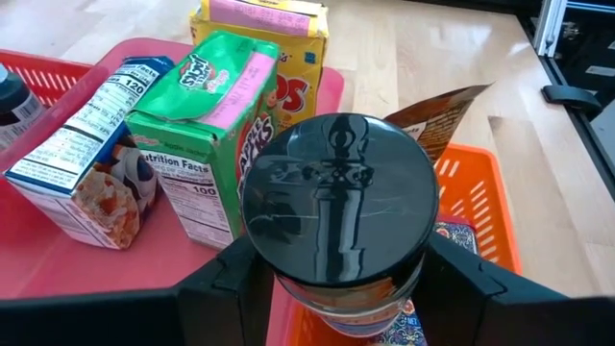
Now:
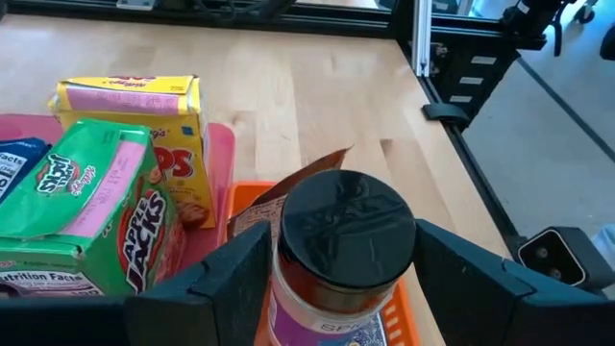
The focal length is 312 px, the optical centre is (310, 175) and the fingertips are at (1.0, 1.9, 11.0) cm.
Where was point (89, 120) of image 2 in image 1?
[224, 32]
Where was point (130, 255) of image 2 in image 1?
[243, 168]
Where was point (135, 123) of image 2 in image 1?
[265, 39]
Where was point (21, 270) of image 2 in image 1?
[160, 152]
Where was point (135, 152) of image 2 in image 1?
[265, 64]
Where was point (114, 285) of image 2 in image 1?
[229, 191]
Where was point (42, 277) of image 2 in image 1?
[176, 163]
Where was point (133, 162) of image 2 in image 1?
[262, 73]
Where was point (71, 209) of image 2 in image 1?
[208, 102]
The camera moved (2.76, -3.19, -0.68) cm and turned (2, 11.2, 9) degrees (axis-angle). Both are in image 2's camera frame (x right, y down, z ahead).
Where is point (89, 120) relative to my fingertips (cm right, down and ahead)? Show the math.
Same point in image 1: (224, 32)
Lens distortion: small
With the camera's turn undone = (224, 32) rotated by (-2, -11.2, -9) degrees = (133, 55)
Parallax in y = 55 - 120 = -65 px
Pixels from centre = 55 - 175 = -120 px
Depth = (focal length * move down - pixels from centre * move ahead) / parallax = (312 * (-3.19) - (-120) * (-0.68)) / (-65) = (-995.28 - 81.6) / (-65) = -1076.88 / (-65) = 16.6 cm
Right of the camera ≈ -11.9 cm
Down from the camera ≈ -3.0 cm
Offset = (right, down, depth) - fingertips = (-11.9, -3.0, 16.6) - (1.0, 1.9, 11.0) = (-12.9, -4.9, 5.6) cm
Would closing now pinch that exact spot? no
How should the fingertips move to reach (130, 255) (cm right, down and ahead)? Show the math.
Same point in image 1: (243, 168)
Lens distortion: small
With the camera's turn undone = (243, 168) rotated by (-2, -11.2, -9) degrees = (176, 195)
Parallax in y = 195 - 255 = -60 px
Pixels from centre = 195 - 175 = 20 px
Depth = (focal length * move down - pixels from centre * move ahead) / parallax = (312 * (-3.19) - 20 * (-0.68)) / (-60) = (-995.28 - (-13.6)) / (-60) = -981.68 / (-60) = 16.4 cm
Right of the camera = (x - centre x) * depth / focal length = (130 - 310) * 16.4 / 312 = -9.5 cm
Down from the camera = (y - centre y) * depth / focal length = (255 - 175) * 16.4 / 312 = 4.2 cm
Offset = (right, down, depth) - fingertips = (-9.5, 4.2, 16.4) - (1.0, 1.9, 11.0) = (-10.5, 2.3, 5.4) cm
Would closing now pinch that exact spot? no
